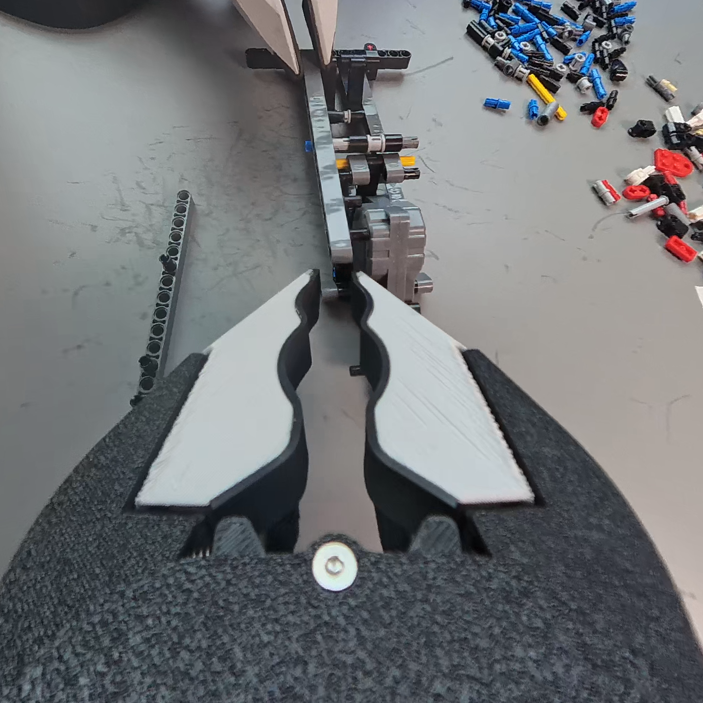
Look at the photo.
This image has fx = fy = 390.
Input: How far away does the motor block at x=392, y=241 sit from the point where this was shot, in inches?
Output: About 6.0 inches from the camera.
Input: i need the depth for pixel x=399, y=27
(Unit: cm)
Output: Approximately 25.4 centimeters.
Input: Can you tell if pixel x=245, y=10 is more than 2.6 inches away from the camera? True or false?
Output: True
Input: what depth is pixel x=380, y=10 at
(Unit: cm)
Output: Its depth is about 25.6 centimeters.
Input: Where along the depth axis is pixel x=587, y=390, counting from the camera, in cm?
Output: Close to 20.5 centimeters.
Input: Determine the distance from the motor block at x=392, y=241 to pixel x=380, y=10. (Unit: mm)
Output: Roughly 226 millimeters in a straight line.
